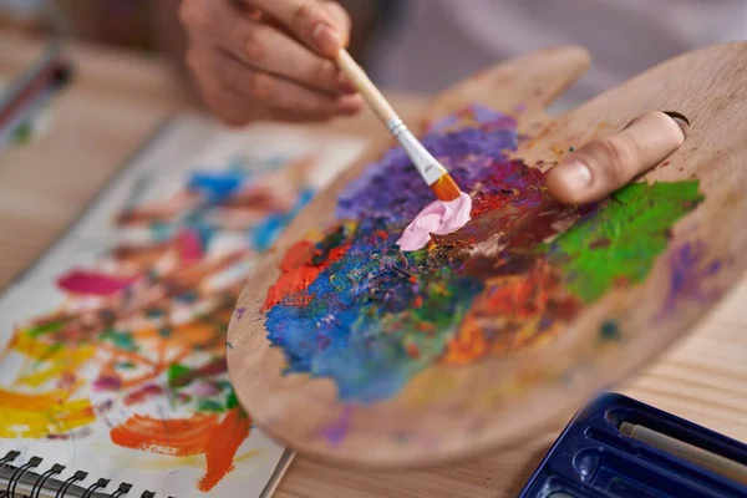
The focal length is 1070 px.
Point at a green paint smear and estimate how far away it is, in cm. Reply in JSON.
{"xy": [621, 237], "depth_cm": 34.7}
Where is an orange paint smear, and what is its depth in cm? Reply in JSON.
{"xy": [189, 440], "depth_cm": 41.6}
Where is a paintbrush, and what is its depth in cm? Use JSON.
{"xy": [401, 131], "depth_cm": 42.4}
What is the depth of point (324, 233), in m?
0.43
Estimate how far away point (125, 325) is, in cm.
48.6
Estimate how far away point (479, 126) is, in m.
0.46
